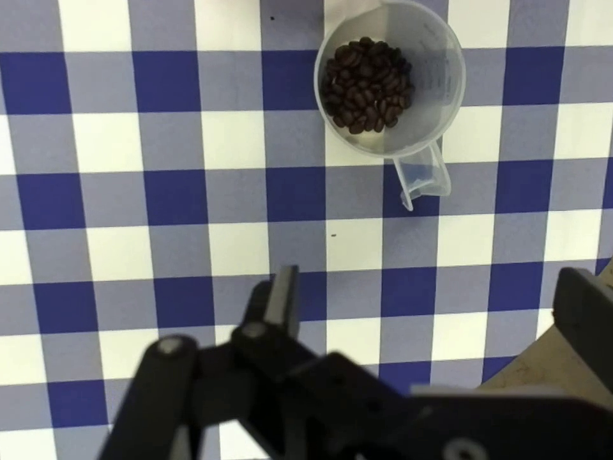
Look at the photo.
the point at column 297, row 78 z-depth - 33.2 cm
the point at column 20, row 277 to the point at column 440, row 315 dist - 32.2 cm
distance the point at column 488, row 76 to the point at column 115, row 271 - 31.1 cm
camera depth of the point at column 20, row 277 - 36.3 cm
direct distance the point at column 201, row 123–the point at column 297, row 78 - 7.5 cm
